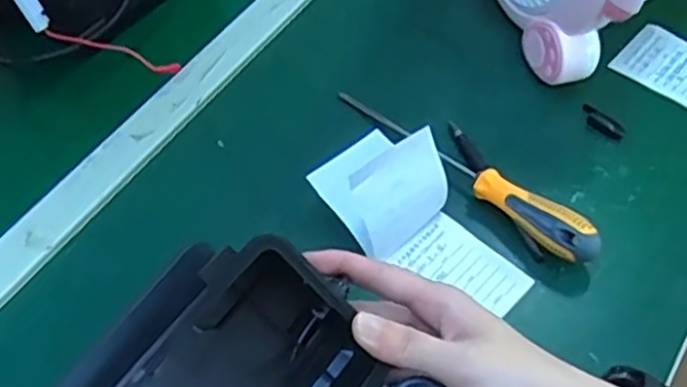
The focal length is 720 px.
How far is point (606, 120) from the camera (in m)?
0.559
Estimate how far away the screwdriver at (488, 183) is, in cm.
53.3
